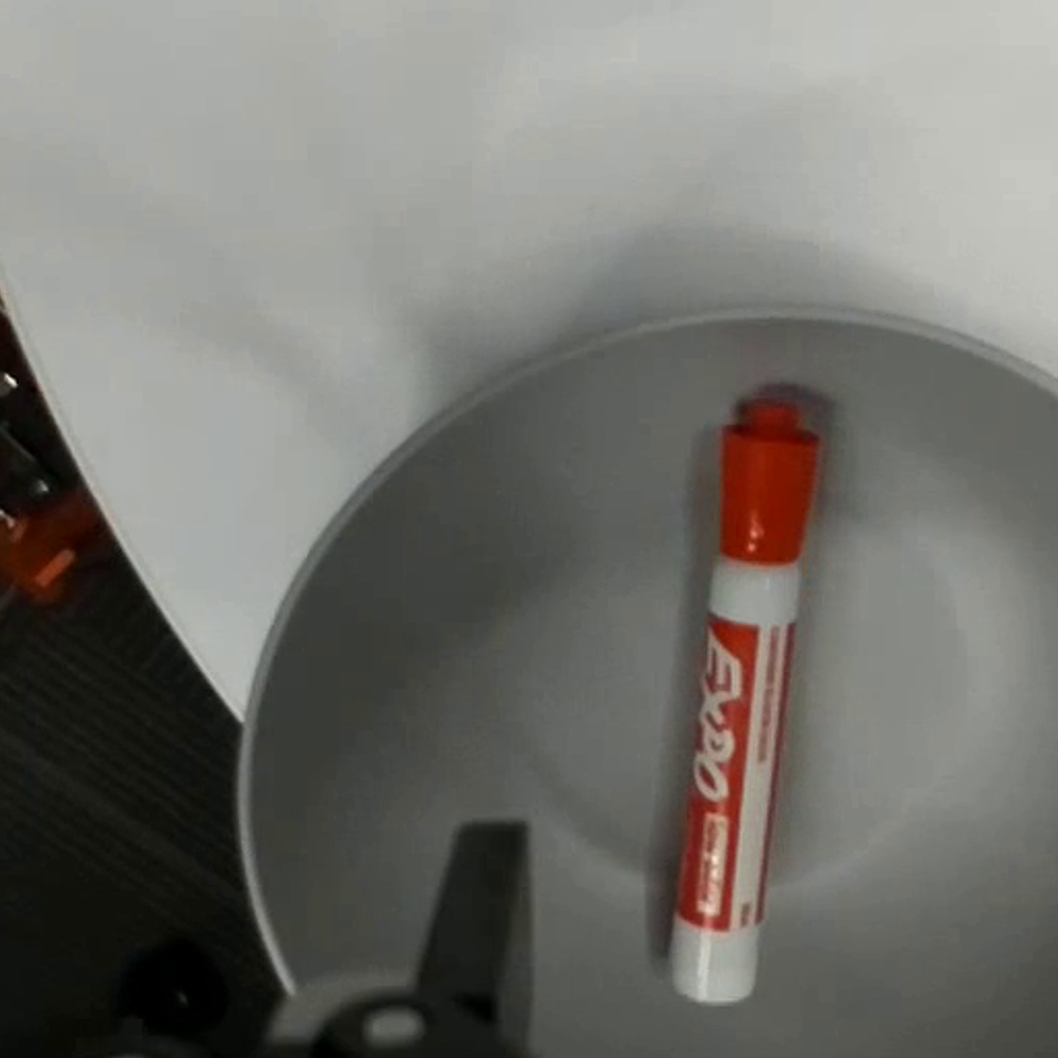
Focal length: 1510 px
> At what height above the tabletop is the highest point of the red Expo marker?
roughly 3.0 centimetres
